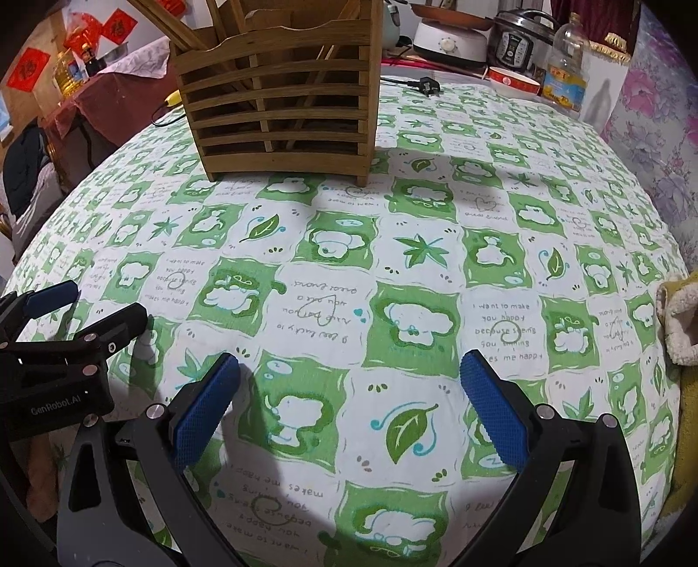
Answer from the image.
Q1. closer one? pixel (259,474) / pixel (518,166)
A1. pixel (259,474)

Q2. Determine whether pixel (280,183) or pixel (511,115) is closer to the camera.
A2. pixel (280,183)

Q3. I'm trying to tell which is farther from the camera, pixel (433,242) or pixel (218,181).
A3. pixel (218,181)

Q4. camera to pixel (390,141) distance pls
A4. approximately 22.6 centimetres

Q5. Kindly provide the distance between pixel (511,115) and pixel (280,183).
A5. approximately 36.8 centimetres

Q6. Taking depth into account, what's the distance between pixel (518,166) and pixel (259,474)?
A6. approximately 29.9 centimetres

